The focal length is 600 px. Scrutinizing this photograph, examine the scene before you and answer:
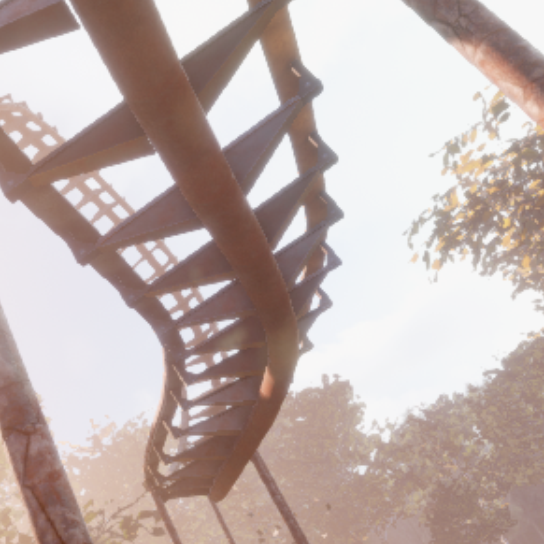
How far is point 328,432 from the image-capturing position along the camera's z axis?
67518 mm

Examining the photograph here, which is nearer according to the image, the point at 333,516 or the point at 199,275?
the point at 199,275

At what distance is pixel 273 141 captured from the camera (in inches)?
180

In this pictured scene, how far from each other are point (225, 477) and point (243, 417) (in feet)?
5.27

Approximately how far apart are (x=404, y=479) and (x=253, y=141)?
6549cm

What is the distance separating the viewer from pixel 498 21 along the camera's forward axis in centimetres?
234

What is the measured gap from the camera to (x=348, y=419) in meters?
71.0

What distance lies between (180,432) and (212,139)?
581cm

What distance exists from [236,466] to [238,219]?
621 cm

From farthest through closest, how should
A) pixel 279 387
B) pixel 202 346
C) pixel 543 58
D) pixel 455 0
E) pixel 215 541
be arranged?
pixel 215 541 > pixel 279 387 > pixel 202 346 > pixel 455 0 > pixel 543 58

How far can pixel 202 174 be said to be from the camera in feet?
12.2

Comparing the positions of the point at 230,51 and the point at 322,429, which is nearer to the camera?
the point at 230,51

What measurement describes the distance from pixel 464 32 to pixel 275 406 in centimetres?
621

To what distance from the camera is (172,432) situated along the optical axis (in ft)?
27.6

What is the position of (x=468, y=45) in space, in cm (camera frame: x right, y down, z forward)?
(68, -79, 237)

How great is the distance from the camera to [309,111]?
540 centimetres

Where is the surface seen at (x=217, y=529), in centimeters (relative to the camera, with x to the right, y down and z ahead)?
(-691, 3267, 7201)

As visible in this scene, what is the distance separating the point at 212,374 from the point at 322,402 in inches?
2544

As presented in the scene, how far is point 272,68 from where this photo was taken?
4795mm

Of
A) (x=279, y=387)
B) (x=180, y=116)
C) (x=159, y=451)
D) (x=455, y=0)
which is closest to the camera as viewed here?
(x=455, y=0)

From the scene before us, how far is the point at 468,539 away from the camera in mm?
50189

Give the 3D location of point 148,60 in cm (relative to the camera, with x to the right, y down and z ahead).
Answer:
(-62, -102, 302)

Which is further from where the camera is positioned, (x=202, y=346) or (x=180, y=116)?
(x=202, y=346)
